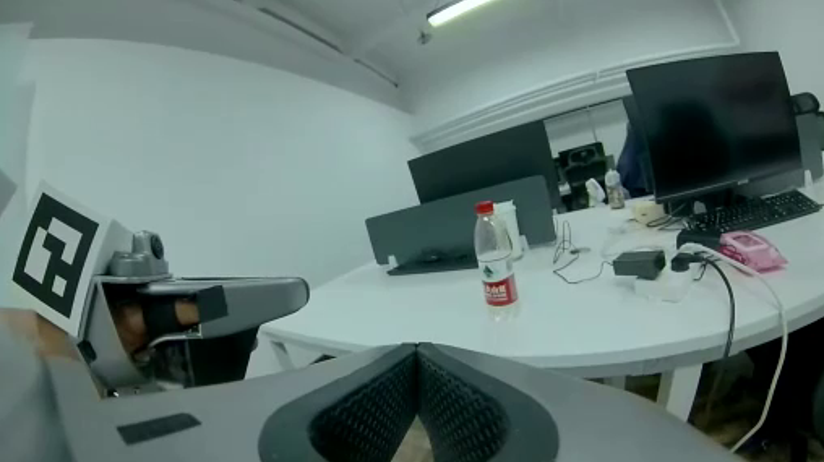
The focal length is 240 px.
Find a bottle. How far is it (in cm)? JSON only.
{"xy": [490, 231], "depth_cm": 43.1}
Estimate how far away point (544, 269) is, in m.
0.640
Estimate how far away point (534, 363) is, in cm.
32.4
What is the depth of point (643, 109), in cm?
48.4
